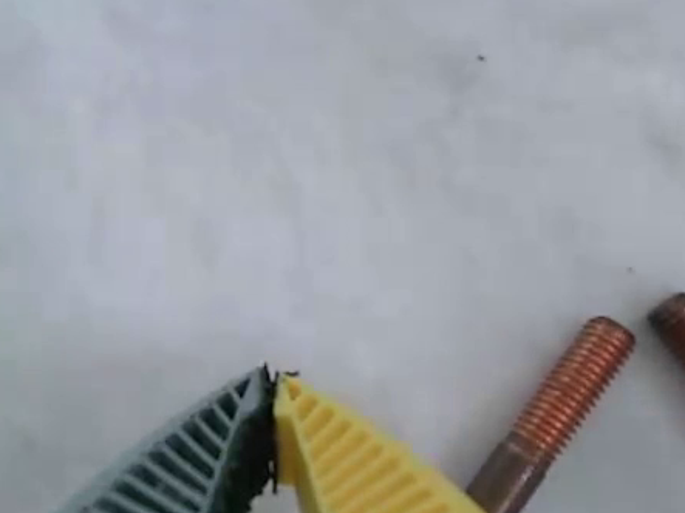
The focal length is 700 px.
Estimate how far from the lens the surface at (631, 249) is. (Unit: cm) 15.6 centimeters.
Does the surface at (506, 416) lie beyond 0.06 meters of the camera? Yes.
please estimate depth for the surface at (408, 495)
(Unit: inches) 4.0 inches.
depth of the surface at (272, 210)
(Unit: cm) 16.6 centimeters.
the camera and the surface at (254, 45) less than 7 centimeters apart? No.
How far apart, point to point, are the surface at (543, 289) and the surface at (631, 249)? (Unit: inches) 0.8 inches.
